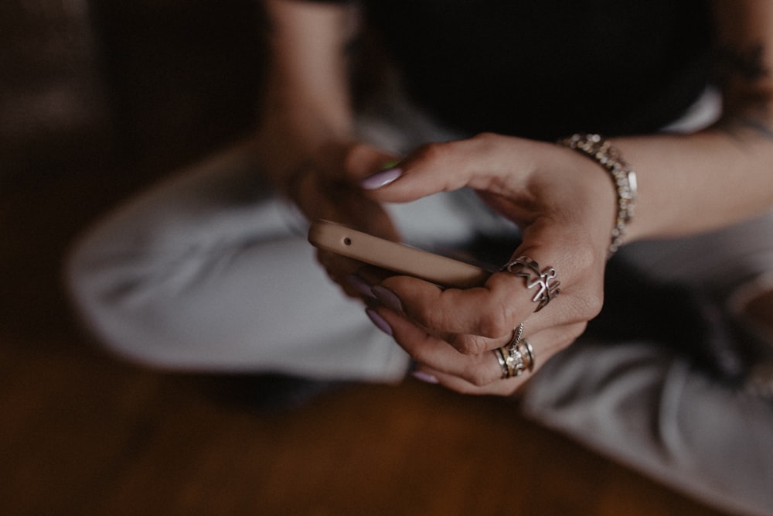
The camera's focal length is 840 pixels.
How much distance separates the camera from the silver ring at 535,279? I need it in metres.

about 0.338 m

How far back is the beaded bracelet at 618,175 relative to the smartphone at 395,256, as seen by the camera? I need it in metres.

about 0.062 m

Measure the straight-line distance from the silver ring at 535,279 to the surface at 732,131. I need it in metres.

about 0.211 m

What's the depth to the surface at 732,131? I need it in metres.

about 0.476 m

